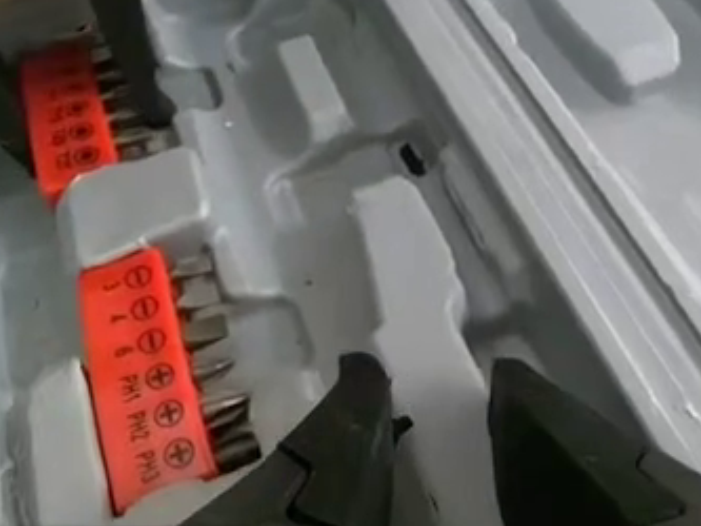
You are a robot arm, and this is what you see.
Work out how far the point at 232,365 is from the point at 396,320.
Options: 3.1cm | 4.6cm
3.1cm
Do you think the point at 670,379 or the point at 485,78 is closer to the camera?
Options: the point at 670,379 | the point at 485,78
the point at 670,379
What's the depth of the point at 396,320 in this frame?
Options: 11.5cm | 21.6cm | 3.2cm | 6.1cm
11.5cm
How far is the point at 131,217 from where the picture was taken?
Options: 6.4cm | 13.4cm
13.4cm
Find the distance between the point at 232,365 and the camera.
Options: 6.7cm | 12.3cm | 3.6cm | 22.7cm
12.3cm
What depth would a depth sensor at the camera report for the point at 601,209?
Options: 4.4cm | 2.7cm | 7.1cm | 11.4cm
11.4cm
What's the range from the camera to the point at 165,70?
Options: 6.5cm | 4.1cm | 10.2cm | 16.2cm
16.2cm
